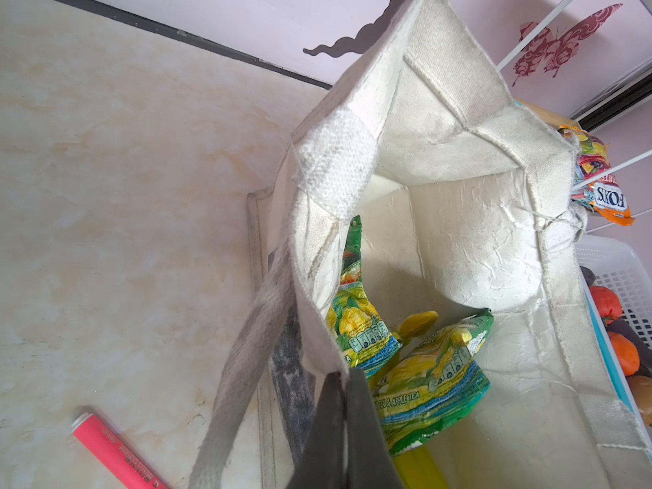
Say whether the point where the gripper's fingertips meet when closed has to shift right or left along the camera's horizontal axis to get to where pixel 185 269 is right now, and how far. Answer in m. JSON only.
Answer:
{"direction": "left", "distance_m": 0.161}

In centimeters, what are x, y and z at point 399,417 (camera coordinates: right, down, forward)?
(5.6, 12.2, 20.9)

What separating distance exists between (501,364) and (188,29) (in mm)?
609

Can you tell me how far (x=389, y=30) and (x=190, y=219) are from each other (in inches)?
11.74

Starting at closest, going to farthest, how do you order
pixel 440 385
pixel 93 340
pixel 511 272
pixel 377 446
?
pixel 377 446 → pixel 440 385 → pixel 511 272 → pixel 93 340

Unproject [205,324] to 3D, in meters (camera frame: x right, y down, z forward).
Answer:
(-0.129, 0.080, 0.307)

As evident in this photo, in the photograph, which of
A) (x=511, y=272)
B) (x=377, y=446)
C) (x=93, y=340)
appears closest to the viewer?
(x=377, y=446)

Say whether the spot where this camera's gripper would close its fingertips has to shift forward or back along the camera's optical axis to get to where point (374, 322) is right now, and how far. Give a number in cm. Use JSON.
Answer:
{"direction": "forward", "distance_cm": 12.6}

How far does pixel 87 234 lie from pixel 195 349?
0.155m

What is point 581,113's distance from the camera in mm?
668

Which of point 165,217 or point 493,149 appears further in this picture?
point 165,217

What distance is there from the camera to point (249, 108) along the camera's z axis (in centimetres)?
42.2

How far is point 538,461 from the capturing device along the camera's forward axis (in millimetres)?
220

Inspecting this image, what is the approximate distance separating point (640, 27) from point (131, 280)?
3.113 feet

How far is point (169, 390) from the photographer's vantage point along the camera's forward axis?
0.278 meters

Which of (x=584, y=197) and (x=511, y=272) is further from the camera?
(x=584, y=197)

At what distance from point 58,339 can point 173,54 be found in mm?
367

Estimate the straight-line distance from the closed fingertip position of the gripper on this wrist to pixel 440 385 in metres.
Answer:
0.147

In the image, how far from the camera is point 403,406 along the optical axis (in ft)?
0.689

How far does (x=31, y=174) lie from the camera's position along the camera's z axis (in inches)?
11.59

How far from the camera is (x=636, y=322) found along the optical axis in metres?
0.510

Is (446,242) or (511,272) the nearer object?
(511,272)

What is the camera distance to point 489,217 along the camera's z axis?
0.764 ft

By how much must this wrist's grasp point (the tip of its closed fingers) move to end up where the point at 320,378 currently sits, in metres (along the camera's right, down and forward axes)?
(-0.007, -0.003, 0.003)

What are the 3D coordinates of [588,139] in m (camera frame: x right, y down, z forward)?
(0.425, -0.158, 0.410)

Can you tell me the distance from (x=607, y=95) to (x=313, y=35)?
72.8 centimetres

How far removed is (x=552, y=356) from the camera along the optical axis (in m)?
0.235
